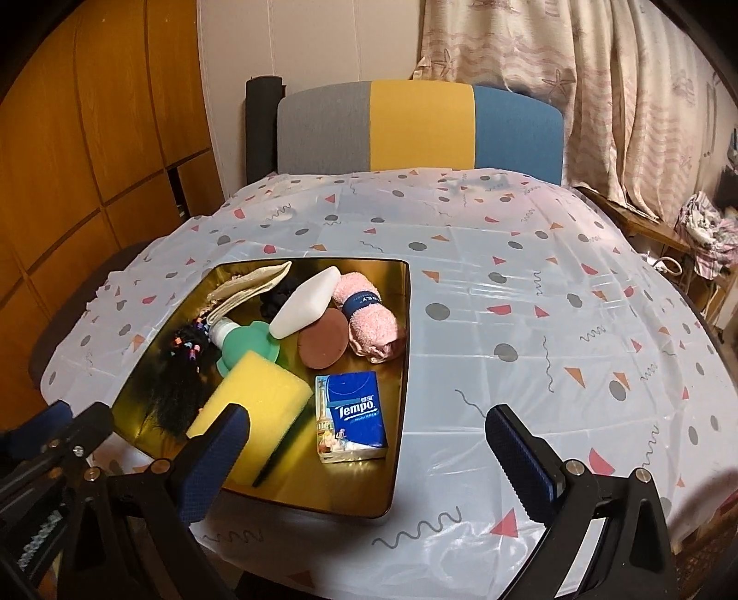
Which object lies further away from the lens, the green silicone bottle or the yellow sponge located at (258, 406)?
green silicone bottle
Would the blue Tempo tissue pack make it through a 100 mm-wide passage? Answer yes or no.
yes
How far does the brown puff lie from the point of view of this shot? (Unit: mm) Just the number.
261
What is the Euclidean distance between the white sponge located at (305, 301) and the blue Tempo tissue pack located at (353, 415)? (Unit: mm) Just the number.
115
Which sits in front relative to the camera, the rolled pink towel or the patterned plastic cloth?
rolled pink towel
